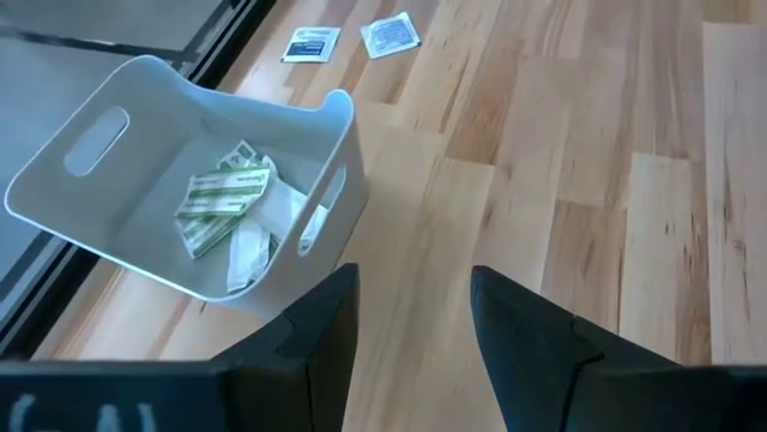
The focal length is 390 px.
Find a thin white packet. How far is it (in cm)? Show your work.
Location: (390, 36)
Endpoints: (366, 44), (413, 28)
Span in the image = sqrt((413 - 366)**2 + (44 - 28)**2) = 50 px
Physical span ~ 4.8 cm
Distance from the camera = focal length * physical span / span in the image = 390 * 4.8 / 50 = 37.4 cm
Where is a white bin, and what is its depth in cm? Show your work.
Location: (104, 205)
Endpoints: (151, 276), (230, 95)
Span in the image = sqrt((230 - 151)**2 + (276 - 95)**2) = 197 px
Physical span ~ 14.5 cm
Distance from the camera = focal length * physical span / span in the image = 390 * 14.5 / 197 = 28.7 cm
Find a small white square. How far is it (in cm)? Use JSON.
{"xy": [313, 41], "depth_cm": 38.6}
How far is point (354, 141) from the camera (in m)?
0.229
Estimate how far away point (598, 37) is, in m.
0.326
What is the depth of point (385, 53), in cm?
36.1
